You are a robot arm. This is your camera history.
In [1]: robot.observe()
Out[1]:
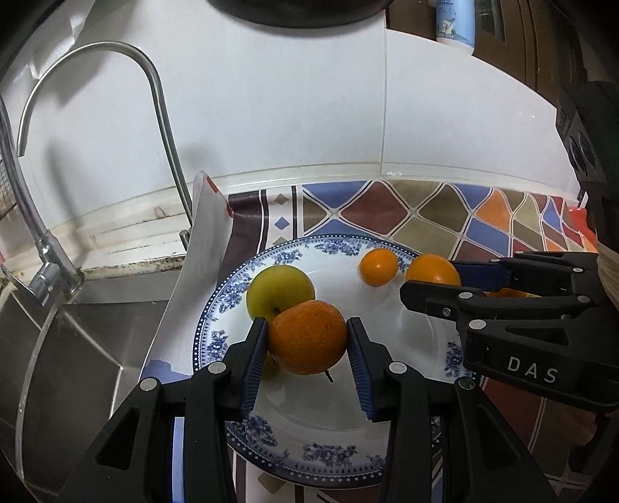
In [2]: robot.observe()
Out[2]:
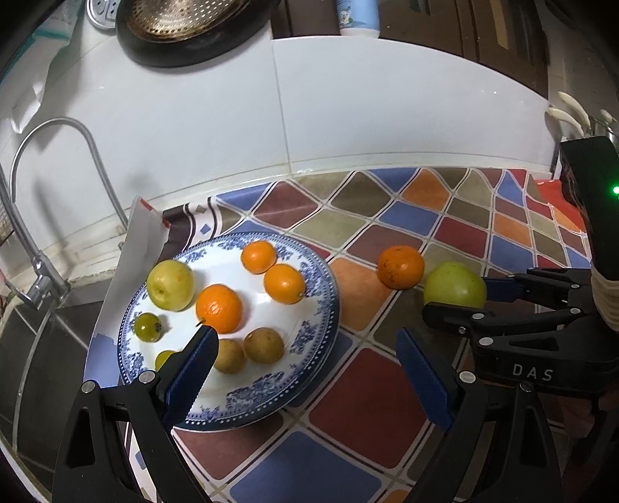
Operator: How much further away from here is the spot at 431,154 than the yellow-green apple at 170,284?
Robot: The spot at 431,154 sits 14.5 centimeters further back.
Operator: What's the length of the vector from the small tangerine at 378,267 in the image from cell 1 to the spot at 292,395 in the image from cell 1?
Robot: Looks like 12.0 centimeters.
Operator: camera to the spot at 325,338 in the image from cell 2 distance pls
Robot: Around 16.2 centimeters.
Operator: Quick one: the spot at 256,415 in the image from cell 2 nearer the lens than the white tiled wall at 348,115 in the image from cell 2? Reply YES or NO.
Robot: YES
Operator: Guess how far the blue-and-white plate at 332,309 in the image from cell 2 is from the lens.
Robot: That's 17.9 centimeters.
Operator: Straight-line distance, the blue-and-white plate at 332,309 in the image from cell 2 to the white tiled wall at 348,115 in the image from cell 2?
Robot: The distance is about 26.4 centimeters.
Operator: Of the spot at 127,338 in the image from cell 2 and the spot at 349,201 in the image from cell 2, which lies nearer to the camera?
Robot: The spot at 127,338 in the image from cell 2, by the look of it.
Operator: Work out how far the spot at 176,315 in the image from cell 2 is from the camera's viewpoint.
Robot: Looks like 20.2 centimeters.
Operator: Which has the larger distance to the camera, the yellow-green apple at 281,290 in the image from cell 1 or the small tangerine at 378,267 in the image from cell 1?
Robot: The small tangerine is the more distant one.
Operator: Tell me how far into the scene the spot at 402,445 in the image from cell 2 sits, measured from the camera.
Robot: Roughly 10.6 centimeters.
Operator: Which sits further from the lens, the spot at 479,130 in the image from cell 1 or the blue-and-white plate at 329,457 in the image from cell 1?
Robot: It's the spot at 479,130 in the image from cell 1.
